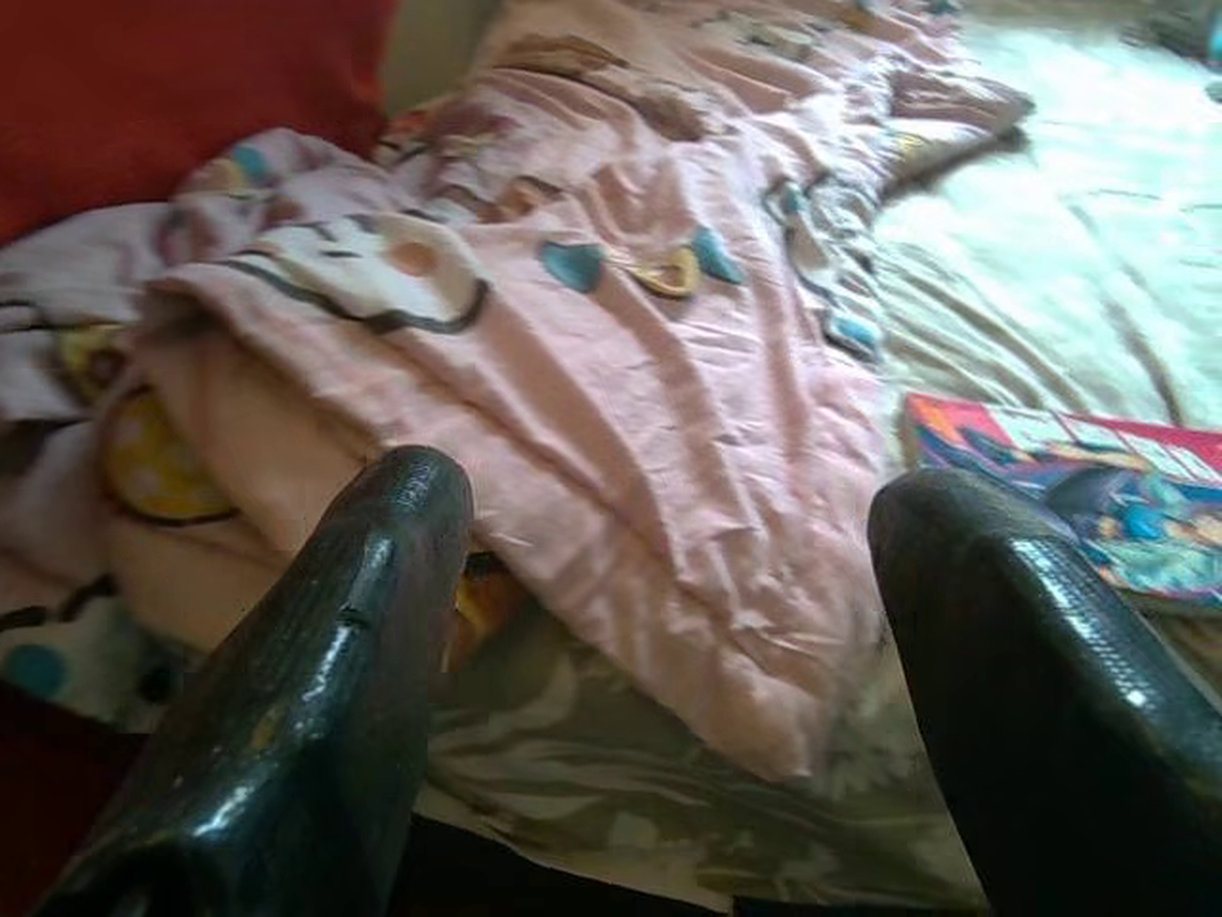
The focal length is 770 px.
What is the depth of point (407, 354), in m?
0.361
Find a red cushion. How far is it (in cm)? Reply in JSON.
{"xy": [79, 151], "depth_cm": 42.3}
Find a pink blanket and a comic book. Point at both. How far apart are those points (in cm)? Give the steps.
Pink blanket: pixel (592, 285), depth ≈ 47.3 cm
Comic book: pixel (1135, 488), depth ≈ 45.5 cm
Gap across the image ≈ 34.8 cm
Depth gap = 47.3 - 45.5 = 1.8 cm
Straight-line distance = sqrt(gap across the image^2 + depth gap^2) = sqrt(34.8^2 + 1.8^2) = 34.8 cm
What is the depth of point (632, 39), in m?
1.002
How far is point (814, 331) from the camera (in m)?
0.520
